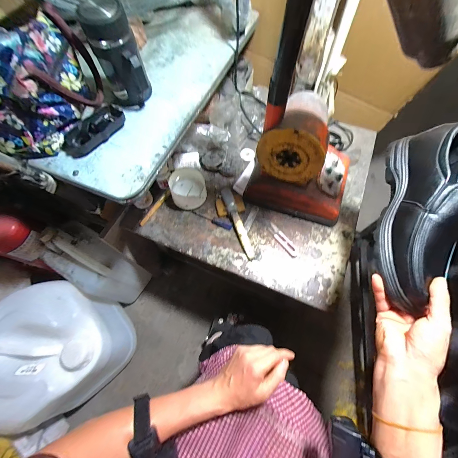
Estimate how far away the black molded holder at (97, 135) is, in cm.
42.4
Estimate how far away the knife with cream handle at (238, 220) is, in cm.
55.6
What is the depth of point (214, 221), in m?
0.554
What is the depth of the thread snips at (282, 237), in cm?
55.0
